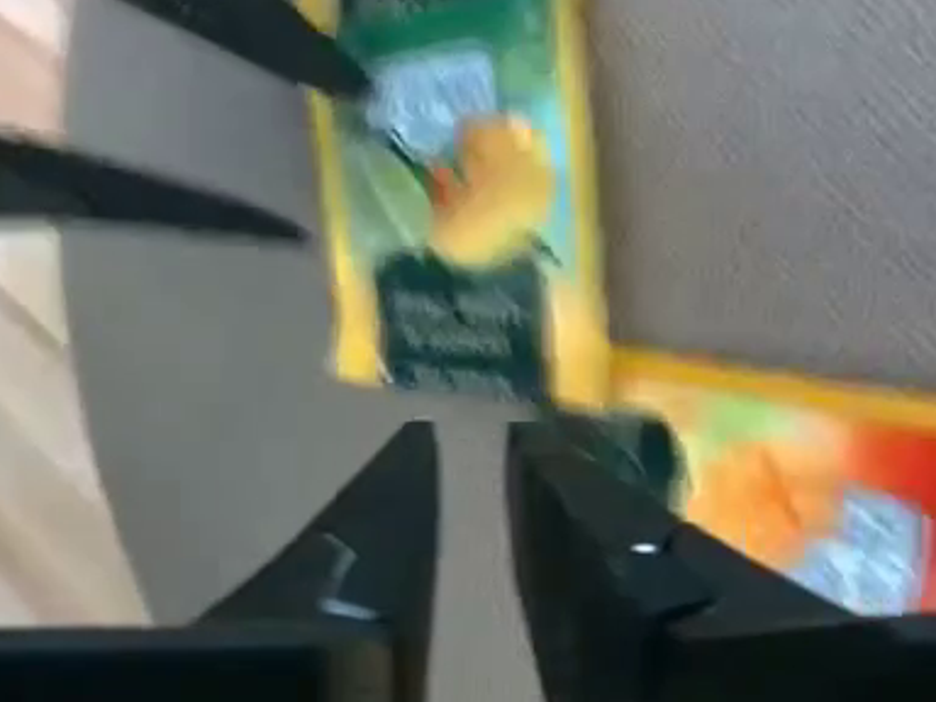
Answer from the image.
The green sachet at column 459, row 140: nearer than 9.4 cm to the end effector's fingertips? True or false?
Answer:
True
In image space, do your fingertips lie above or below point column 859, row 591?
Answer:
Above
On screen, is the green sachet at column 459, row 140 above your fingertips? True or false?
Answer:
True
